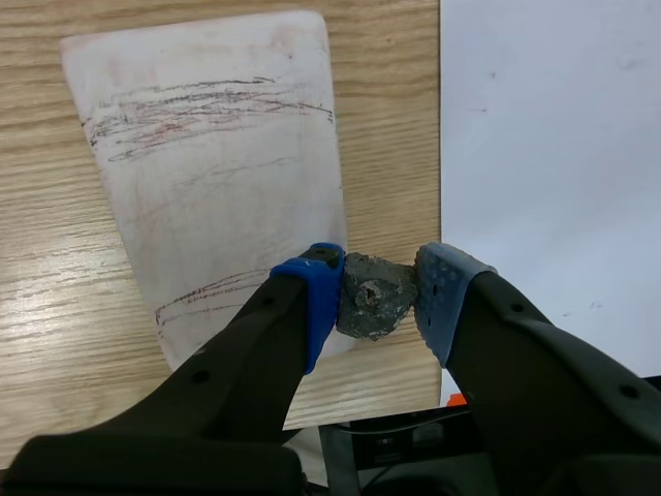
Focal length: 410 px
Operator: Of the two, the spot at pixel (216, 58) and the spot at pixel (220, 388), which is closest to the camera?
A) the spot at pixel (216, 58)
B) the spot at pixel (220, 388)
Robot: B)
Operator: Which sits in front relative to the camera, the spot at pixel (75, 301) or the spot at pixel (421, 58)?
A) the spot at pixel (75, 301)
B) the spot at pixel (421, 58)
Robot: B)
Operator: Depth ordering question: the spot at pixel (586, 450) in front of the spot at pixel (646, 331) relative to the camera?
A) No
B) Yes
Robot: B)
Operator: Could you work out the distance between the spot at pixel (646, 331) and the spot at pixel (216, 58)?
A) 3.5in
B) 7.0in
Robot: B)
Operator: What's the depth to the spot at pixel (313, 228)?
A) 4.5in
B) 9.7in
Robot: A)
